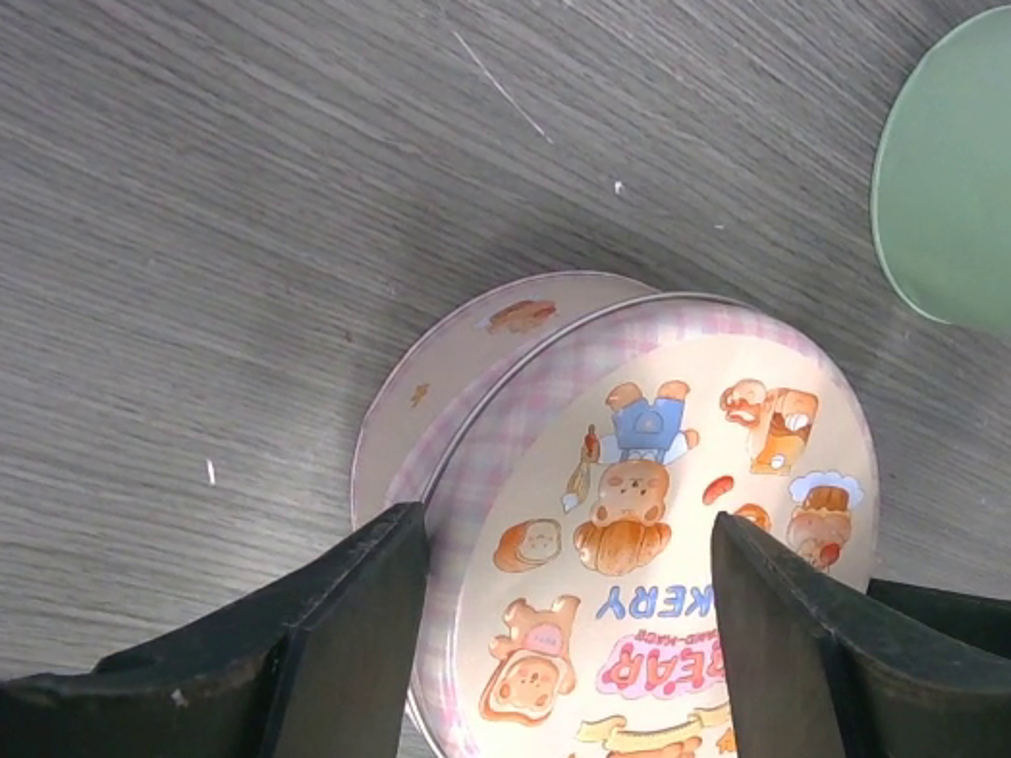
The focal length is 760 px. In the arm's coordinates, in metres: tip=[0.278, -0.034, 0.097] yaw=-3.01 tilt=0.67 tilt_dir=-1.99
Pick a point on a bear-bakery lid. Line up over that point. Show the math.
Bear-bakery lid: at (637, 434)
Spot straight below the gripper: (561, 515)
Error right in the picture ≈ 0.018 m
Error up in the picture ≈ 0.014 m
Picture right, in the arm's axes = (cos(yaw), sin(yaw)) = (cos(-3.01), sin(-3.01)) = (-0.991, -0.131)
Picture up, in the arm's axes = (-sin(yaw), cos(yaw)) = (0.131, -0.991)
Move = error right × picture right + error up × picture up = 0.018 × (-0.991, -0.131) + 0.014 × (0.131, -0.991) = (-0.016, -0.016) m
New position = tip + move = (0.278, -0.034) + (-0.016, -0.016) = (0.262, -0.050) m
Length of the move = √((-0.016)² + (-0.016)²) = 0.023 m
Lined up before moving (within 0.02 m)? 0.023 ≥ 0.02, so no
